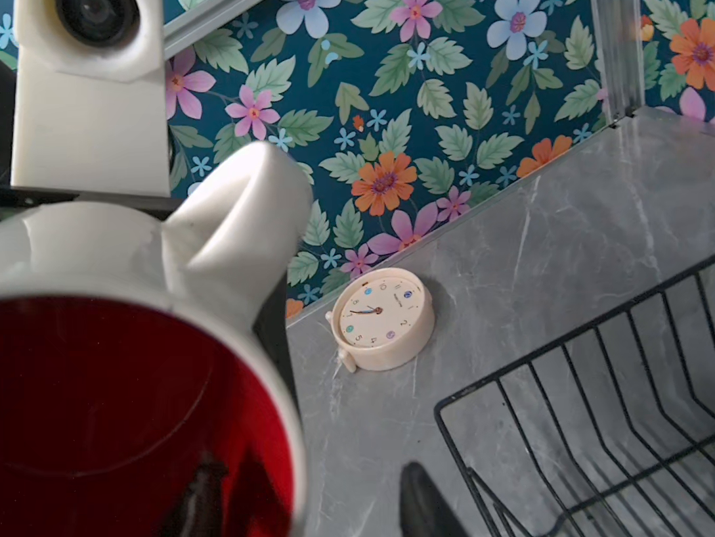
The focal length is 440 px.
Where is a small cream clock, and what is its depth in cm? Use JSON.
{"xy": [379, 318], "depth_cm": 53.7}
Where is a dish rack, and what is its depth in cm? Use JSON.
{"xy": [681, 457], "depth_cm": 32.7}
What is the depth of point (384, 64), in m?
0.603
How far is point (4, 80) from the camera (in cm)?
20.5
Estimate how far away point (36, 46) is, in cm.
12.1
